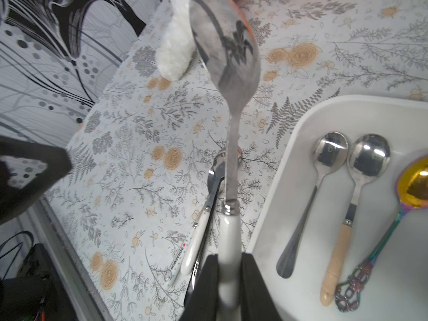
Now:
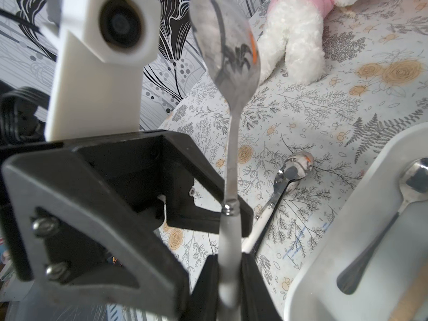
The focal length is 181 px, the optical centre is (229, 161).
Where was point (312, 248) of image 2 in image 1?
[249, 241]
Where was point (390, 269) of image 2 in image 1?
[316, 243]
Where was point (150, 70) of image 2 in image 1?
[37, 73]
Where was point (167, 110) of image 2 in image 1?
[78, 120]
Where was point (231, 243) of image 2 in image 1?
moved
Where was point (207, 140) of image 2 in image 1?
[131, 150]
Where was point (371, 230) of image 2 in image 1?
[297, 210]
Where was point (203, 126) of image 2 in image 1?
[123, 134]
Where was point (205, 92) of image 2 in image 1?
[120, 93]
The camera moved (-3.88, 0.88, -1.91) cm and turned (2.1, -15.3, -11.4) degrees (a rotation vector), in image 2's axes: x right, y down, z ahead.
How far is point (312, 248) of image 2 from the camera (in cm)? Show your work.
In image 1: (249, 241)
Lens distortion: small, but non-square pixels can throw off triangulation
Depth ≈ 22.5 cm
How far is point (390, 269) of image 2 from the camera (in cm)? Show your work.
In image 1: (316, 243)
Lens distortion: small, but non-square pixels can throw off triangulation
Depth ≈ 18.0 cm
